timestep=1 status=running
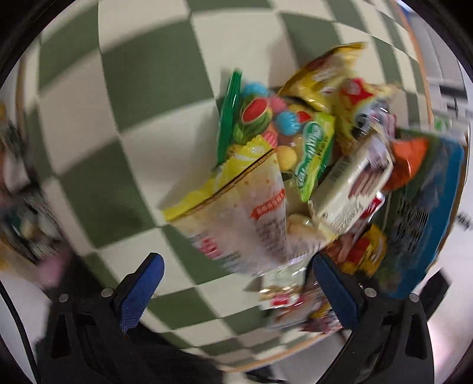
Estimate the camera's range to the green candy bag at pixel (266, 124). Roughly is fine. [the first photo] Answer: Somewhere near 11 centimeters.
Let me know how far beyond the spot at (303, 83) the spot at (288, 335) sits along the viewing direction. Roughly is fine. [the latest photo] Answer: It's 19 centimeters deeper.
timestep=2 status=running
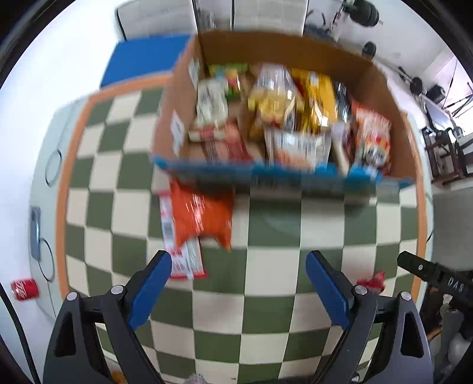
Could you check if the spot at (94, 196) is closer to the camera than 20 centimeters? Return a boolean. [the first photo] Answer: true
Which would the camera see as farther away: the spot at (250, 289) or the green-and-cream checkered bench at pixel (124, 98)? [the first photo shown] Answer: The spot at (250, 289).
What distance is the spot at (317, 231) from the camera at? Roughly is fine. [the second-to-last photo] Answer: It's 15 centimeters away.
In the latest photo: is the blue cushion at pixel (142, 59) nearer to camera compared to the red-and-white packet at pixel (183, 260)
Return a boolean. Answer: false
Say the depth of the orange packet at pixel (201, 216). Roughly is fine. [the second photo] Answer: About 22 centimeters.
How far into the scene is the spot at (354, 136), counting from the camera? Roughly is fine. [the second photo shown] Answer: Its depth is about 21 centimeters.
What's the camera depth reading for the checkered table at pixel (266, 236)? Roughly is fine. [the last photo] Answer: Approximately 25 centimeters.
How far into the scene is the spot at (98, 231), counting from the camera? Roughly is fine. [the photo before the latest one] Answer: I'd estimate 12 centimeters.
